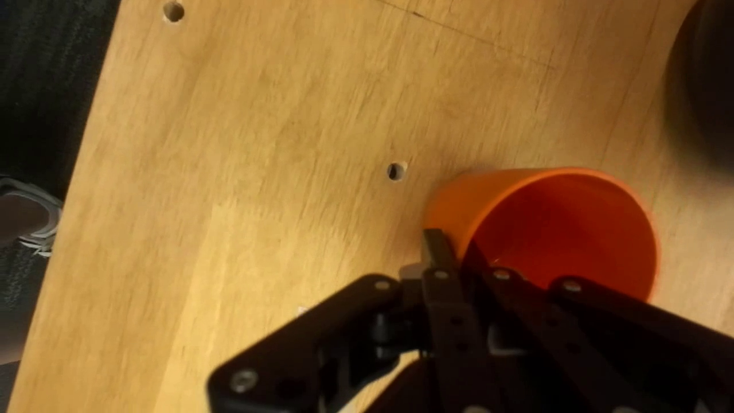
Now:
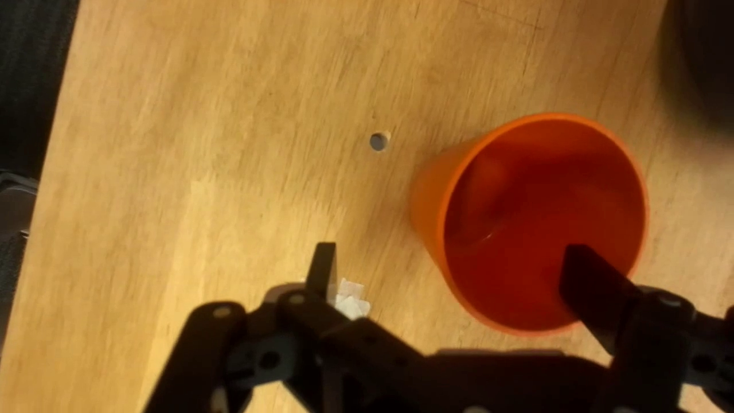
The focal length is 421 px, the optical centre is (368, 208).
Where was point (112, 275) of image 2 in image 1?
[130, 296]
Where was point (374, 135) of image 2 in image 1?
[391, 165]
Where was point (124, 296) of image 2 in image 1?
[142, 317]
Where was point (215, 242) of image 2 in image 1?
[234, 266]
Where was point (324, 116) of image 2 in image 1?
[344, 145]
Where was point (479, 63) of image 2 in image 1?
[494, 99]
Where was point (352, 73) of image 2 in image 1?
[372, 106]
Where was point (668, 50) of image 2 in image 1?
[673, 91]
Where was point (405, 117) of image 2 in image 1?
[421, 148]
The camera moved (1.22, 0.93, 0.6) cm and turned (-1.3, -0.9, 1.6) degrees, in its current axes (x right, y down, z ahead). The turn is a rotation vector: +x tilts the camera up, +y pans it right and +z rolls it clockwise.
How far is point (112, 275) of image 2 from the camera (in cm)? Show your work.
Same point in image 1: (130, 296)
Lens distortion: small
Corrected for the turn = (130, 296) rotated by (1.3, 0.9, -1.6) degrees = (142, 292)
Shift in x = 142 - 112 = 30 px
Pixels from centre = 142 - 368 = -226 px
Depth = (focal length * move right - pixels from centre * move ahead) / shift = (421 * 1.22 - (-226) * 0.6) / 30 = (513.62 - (-135.6)) / 30 = 649.22 / 30 = 21.6 cm
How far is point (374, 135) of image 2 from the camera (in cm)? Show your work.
Same point in image 1: (391, 165)
Lens distortion: small
Corrected for the turn = (391, 165) rotated by (1.3, 0.9, -1.6) degrees = (396, 155)
Shift in x = 396 - 374 = 22 px
Pixels from centre = 396 - 368 = 28 px
Depth = (focal length * move right - pixels from centre * move ahead) / shift = (421 * 1.22 - 28 * 0.6) / 22 = (513.62 - 16.8) / 22 = 496.82 / 22 = 22.6 cm
